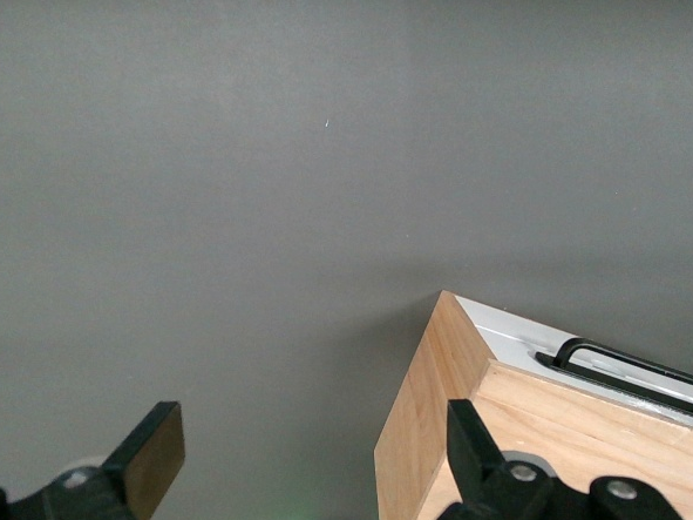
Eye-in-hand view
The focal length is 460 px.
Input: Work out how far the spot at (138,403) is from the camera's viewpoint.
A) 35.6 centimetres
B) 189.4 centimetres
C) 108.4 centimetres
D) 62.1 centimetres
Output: D
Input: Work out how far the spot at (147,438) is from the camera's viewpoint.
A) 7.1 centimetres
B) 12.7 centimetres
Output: B
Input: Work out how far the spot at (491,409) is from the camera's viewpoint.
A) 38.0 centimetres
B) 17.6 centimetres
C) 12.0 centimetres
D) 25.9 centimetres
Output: A
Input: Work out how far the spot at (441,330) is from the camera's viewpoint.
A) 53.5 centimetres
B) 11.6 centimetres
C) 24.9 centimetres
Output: A
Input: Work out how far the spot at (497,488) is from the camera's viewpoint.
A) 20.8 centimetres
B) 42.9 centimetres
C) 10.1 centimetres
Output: C
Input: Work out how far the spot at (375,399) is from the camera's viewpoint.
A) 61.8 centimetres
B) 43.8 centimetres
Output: A
